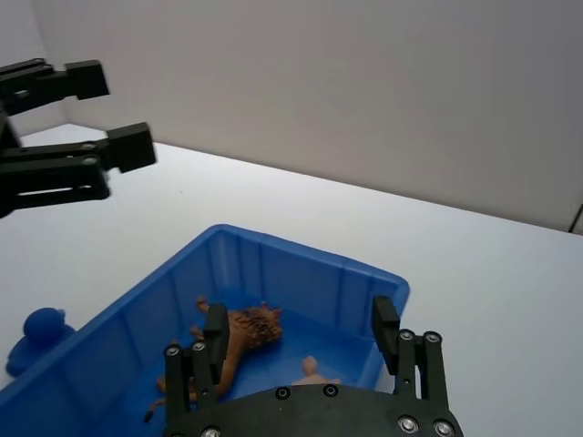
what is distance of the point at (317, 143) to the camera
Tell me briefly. Maybe 0.554 meters.
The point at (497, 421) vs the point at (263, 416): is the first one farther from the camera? yes
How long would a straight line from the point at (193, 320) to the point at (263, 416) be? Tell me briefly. Estimated: 0.232 meters.
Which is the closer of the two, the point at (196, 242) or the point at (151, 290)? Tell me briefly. The closer one is the point at (151, 290).
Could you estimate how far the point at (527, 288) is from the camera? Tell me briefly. Somewhere near 0.356 meters.
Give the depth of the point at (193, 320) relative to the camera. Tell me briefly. Around 0.312 meters.
